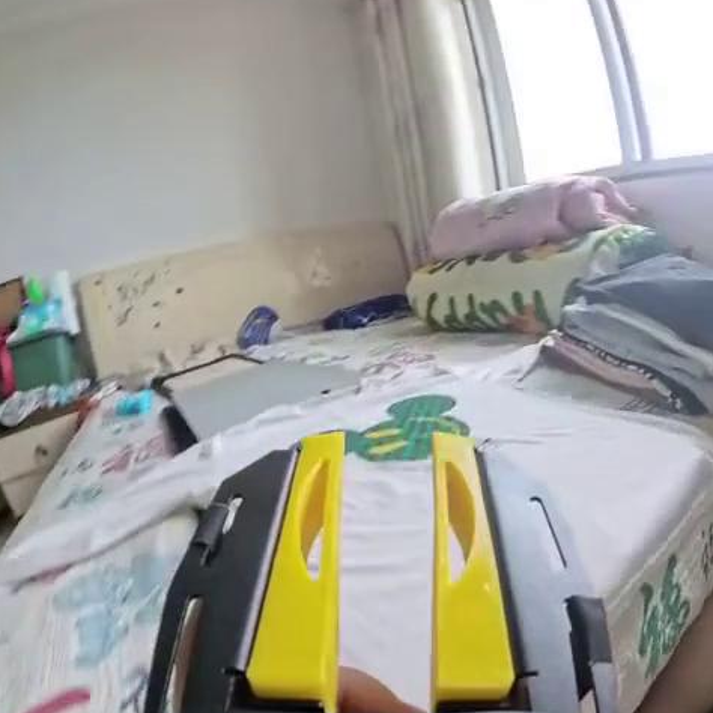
**Question:** Please estimate how far the white long sleeve located at (590, 467) lies from the patterned bed located at (33, 655). Answer in a sentence.
**Answer:** The direct distance between the white long sleeve located at (590, 467) and the patterned bed located at (33, 655) works out to 0.98 meters.

**Question:** Please determine how far apart point (124, 263) and point (118, 379) are. Answer in a sentence.
**Answer:** The distance of point (124, 263) from point (118, 379) is about 1.14 meters.

**Question:** Depth of the patterned bed located at (33, 655) from the viewer? Answer in a sentence.
**Answer:** In this image, the depth of the patterned bed located at (33, 655) is roughly 0.42 meters.

